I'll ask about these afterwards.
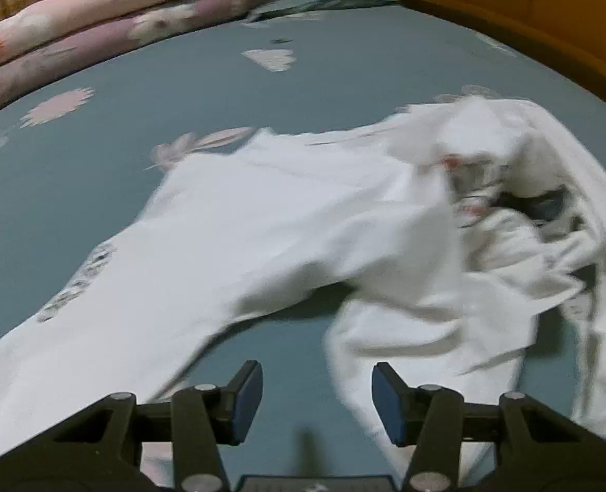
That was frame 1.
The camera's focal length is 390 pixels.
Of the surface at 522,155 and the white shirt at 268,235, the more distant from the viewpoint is the white shirt at 268,235.
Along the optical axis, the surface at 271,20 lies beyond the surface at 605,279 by 600 mm.
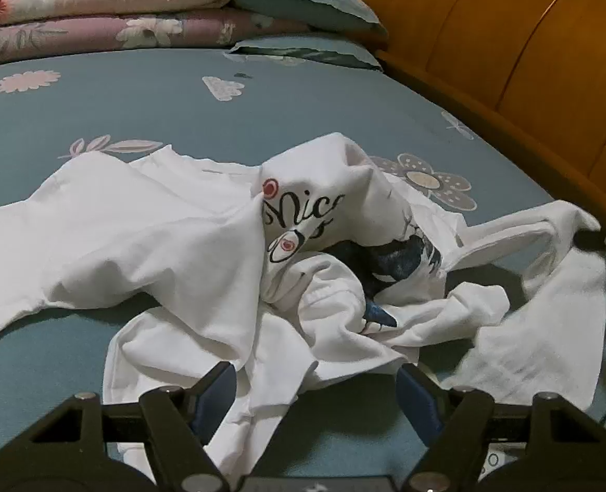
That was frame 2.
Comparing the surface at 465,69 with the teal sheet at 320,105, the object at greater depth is the surface at 465,69.
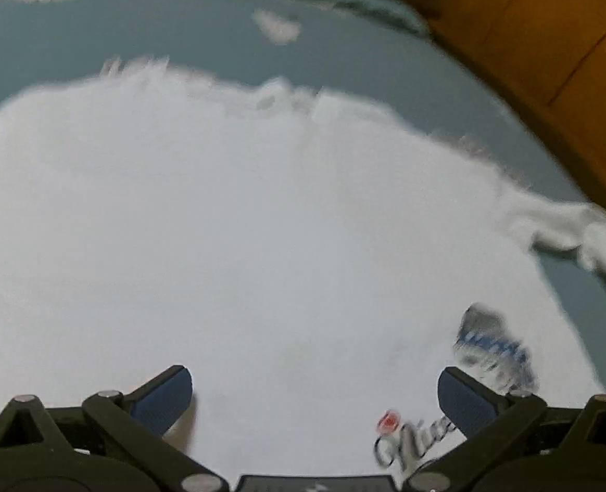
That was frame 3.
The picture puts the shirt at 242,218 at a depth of 235 mm.
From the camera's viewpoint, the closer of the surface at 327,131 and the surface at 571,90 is the surface at 327,131.
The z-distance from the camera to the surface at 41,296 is 155 mm.
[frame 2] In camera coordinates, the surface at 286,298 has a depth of 212 mm.
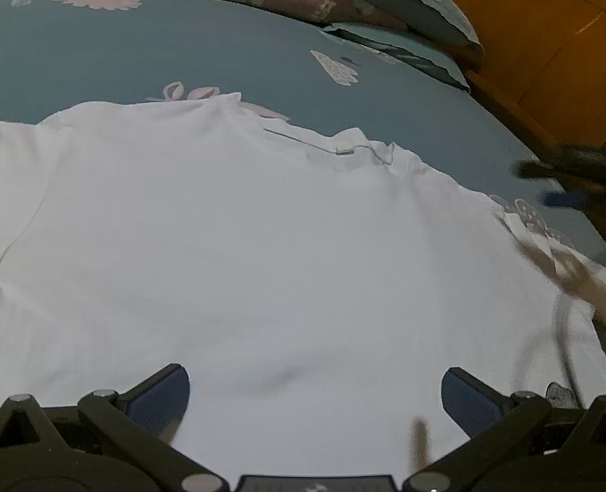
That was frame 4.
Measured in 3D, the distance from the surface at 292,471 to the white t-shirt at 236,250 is 112 mm.
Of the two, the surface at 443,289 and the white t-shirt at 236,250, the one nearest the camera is the white t-shirt at 236,250.
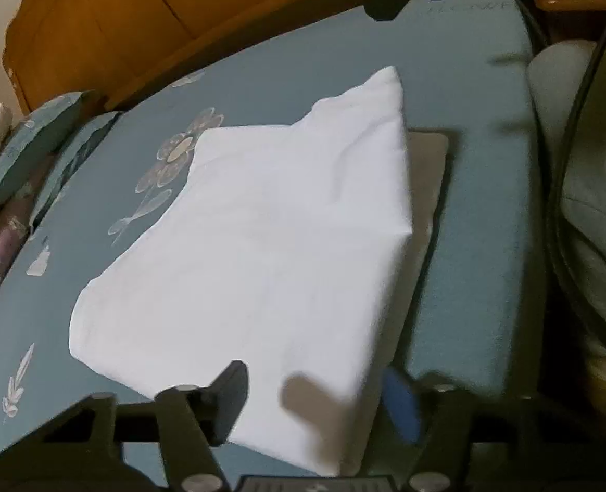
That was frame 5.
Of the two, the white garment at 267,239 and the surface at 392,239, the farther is the white garment at 267,239.
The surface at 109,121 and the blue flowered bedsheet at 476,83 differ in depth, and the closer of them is the blue flowered bedsheet at 476,83.
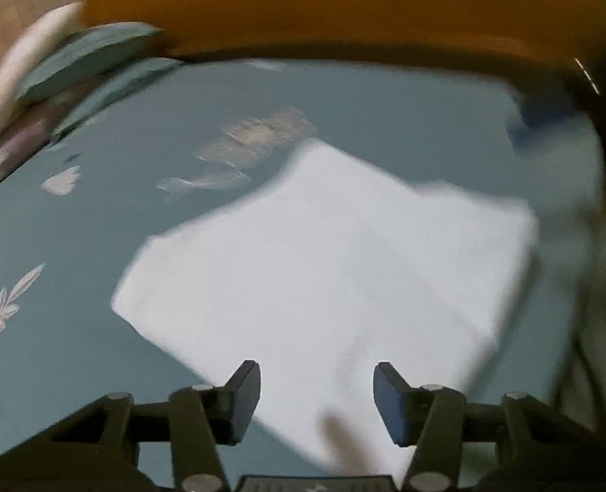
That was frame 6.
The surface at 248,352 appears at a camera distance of 263 mm.
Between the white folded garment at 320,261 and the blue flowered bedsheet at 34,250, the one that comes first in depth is the white folded garment.
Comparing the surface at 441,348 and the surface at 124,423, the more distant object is the surface at 441,348.
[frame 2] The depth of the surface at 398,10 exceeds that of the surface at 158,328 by 768 mm.
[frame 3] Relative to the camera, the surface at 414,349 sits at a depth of 217 mm.
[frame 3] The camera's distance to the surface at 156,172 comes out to 234 mm.
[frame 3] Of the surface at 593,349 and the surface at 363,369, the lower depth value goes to the surface at 363,369.
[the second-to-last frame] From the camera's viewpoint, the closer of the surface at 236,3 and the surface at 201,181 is the surface at 201,181.
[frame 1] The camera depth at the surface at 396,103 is 481 mm.
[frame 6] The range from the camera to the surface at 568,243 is 277 mm.
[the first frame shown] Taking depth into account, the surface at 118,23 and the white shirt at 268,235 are 795 mm apart.
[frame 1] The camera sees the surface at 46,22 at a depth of 651 mm.
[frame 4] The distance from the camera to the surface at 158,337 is 147 mm.
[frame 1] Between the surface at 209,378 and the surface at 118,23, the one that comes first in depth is the surface at 209,378.
